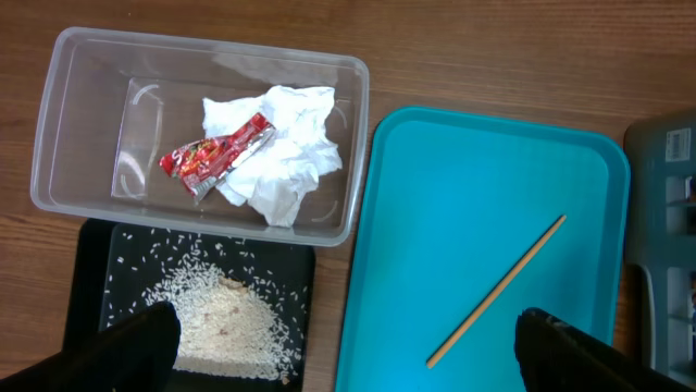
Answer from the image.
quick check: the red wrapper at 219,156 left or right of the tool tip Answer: left
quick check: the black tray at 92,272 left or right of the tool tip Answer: left
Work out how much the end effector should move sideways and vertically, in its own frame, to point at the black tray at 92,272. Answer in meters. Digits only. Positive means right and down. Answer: (-0.303, 0.190)
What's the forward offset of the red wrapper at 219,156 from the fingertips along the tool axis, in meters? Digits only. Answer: 0.311
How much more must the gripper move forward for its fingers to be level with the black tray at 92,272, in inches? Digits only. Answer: 10.3
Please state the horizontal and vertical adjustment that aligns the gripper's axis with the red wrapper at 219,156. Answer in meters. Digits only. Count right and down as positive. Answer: (-0.149, 0.063)
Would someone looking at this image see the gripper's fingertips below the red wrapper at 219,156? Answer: yes
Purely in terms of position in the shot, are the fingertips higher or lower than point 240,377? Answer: higher
